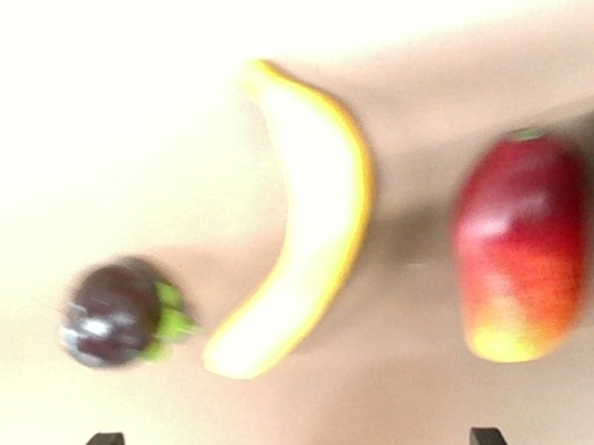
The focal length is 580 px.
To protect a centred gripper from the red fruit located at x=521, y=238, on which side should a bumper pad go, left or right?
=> Right
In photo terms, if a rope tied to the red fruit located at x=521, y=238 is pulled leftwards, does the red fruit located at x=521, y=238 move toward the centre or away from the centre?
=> Toward the centre
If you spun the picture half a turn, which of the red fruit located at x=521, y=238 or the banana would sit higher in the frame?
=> The red fruit
